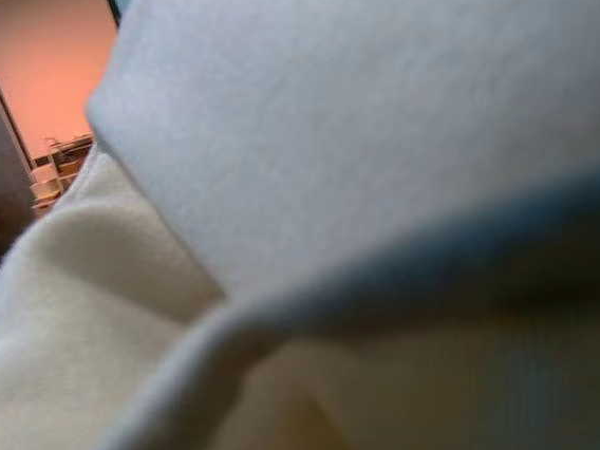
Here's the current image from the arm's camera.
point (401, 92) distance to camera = 7 cm
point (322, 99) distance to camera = 8 cm
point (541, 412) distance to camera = 8 cm
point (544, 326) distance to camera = 8 cm
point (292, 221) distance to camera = 8 cm
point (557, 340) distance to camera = 8 cm
